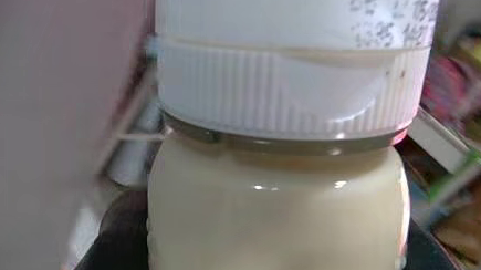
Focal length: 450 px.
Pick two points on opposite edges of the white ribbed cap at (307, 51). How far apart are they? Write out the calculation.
Actual size ≈ 3.8 cm
Opposite edges: (158, 48), (427, 55)
Size in the image = √((427 - 158)² + (55 - 48)²) = 269 px
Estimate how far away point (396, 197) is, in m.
0.062
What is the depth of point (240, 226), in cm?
5.8
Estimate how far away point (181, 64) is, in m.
0.060
